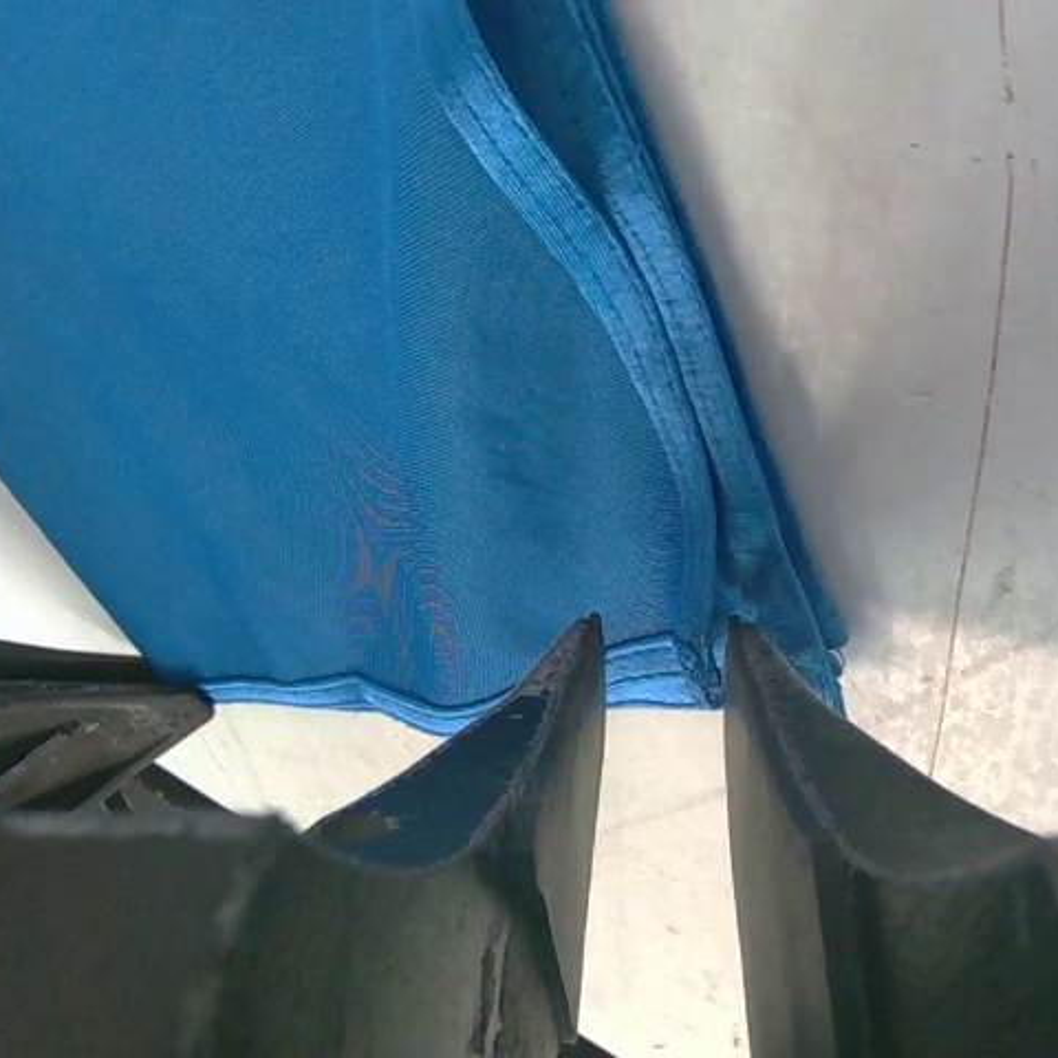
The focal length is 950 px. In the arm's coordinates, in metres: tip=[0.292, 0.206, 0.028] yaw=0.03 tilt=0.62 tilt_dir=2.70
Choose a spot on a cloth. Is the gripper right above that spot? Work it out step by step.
Cloth: pixel (263, 254)
Spot straight below the gripper: (696, 599)
Offset right in the image: about -0.099 m
Offset up in the image: about 0.038 m
Image right, in the arm's axes = (cos(yaw), sin(yaw)) = (cos(0.03), sin(0.03)) = (1.000, 0.030)
Image up, in the arm's axes = (-sin(yaw), cos(yaw)) = (-0.030, 1.000)
Move = offset right * image right + offset up * image up = -0.099 * (1.000, 0.030) + 0.038 * (-0.030, 1.000) = (-0.100, 0.035) m
Target = tip + move = (0.292, 0.206) + (-0.100, 0.035) = (0.192, 0.241) m
Length of the move = sqrt((-0.100)^2 + 0.035^2) = 0.106 m
Lined up (within 0.02 m)? 0.106 >= 0.02, so no
